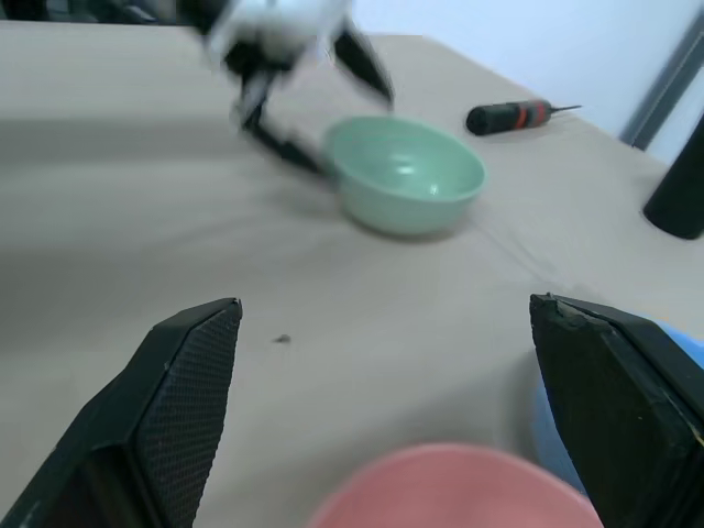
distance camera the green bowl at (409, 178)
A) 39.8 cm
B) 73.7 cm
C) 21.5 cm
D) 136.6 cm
A
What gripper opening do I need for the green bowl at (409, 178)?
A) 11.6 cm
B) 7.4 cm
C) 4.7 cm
A
